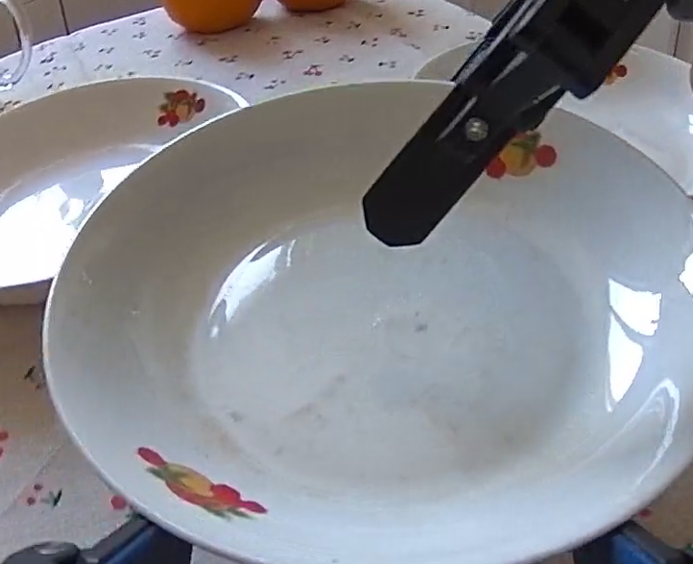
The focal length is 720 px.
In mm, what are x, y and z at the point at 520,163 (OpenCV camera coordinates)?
(53, -37, 214)

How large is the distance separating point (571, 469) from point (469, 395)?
1.28 inches

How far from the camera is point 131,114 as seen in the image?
377 millimetres

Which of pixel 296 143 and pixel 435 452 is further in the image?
pixel 296 143

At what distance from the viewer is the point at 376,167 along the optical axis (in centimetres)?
22.7

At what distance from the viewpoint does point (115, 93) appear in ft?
1.24

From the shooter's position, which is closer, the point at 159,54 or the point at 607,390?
the point at 607,390

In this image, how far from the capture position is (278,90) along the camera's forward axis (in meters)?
0.42

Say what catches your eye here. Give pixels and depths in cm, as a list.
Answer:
- deep plate [393, 345]: 18.4 cm

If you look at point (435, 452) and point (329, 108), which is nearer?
point (435, 452)

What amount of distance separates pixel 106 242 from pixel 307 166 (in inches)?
2.77

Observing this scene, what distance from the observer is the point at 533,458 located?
15.6 cm

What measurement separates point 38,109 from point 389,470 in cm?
31.5

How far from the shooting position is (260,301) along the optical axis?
0.19m

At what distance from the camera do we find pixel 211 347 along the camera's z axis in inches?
7.24

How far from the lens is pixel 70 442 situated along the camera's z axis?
232mm

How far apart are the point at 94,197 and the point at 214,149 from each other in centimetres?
15.7

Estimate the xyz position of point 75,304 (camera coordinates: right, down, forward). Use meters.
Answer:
(-0.066, 0.005, 0.166)
